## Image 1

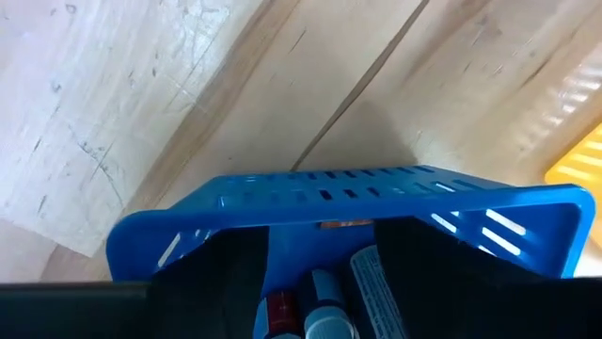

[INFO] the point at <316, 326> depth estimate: 4 inches
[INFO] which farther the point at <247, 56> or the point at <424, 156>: The point at <424, 156>
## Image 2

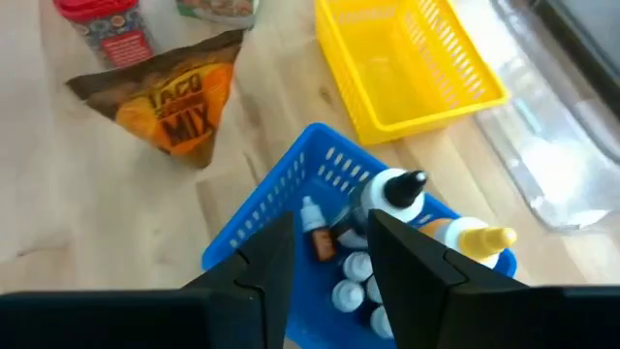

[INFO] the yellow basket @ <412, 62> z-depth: 12 inches
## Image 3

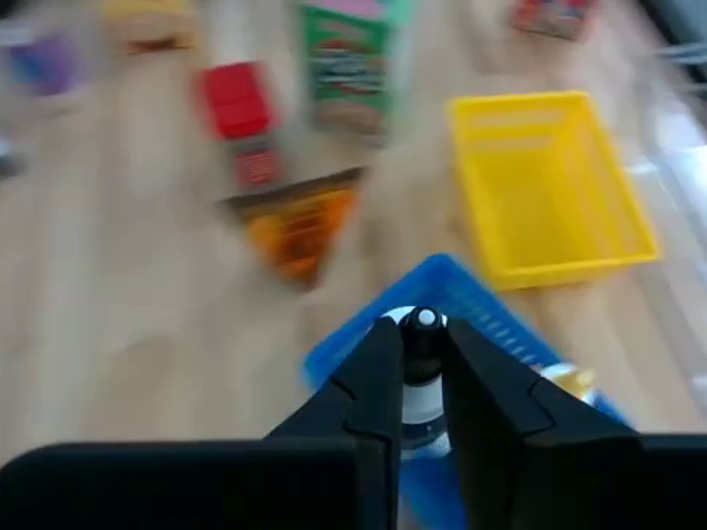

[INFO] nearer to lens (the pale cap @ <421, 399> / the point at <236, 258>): The pale cap @ <421, 399>
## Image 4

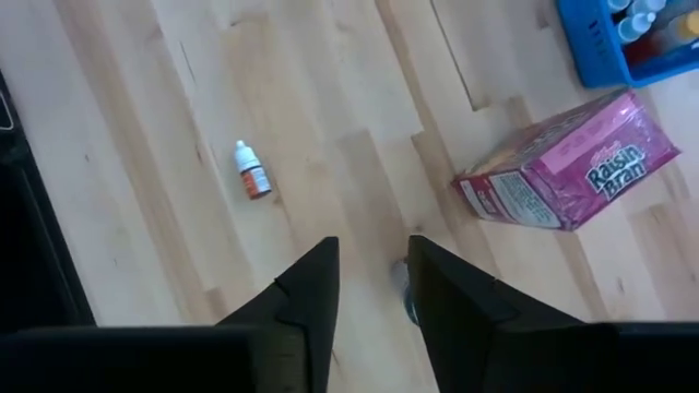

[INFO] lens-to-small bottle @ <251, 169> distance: 11 inches
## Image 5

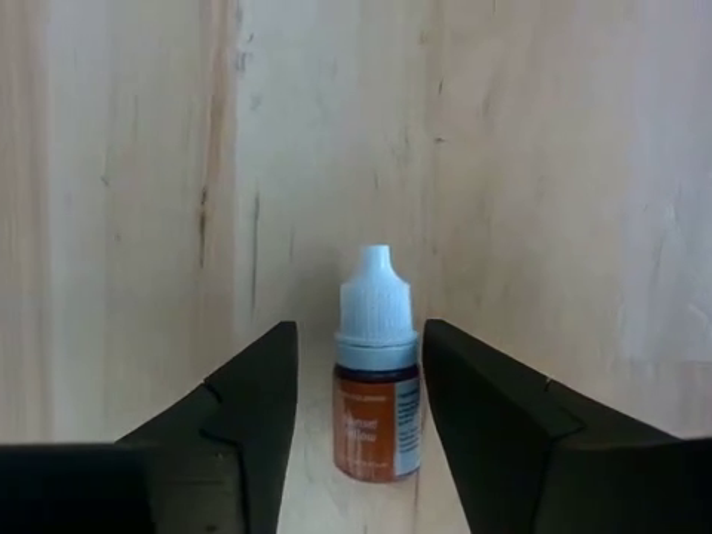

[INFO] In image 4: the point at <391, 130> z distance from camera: 12 inches
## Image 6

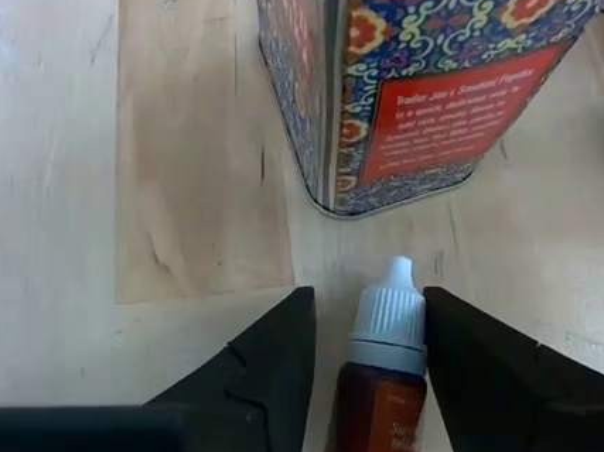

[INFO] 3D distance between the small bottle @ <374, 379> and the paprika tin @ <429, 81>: 2 inches
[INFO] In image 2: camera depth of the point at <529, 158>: 11 inches
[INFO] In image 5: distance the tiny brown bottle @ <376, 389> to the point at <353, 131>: 2 inches
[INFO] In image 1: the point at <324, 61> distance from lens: 4 inches
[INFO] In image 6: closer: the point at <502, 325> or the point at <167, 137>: The point at <502, 325>
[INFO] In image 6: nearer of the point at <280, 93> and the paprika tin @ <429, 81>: The paprika tin @ <429, 81>
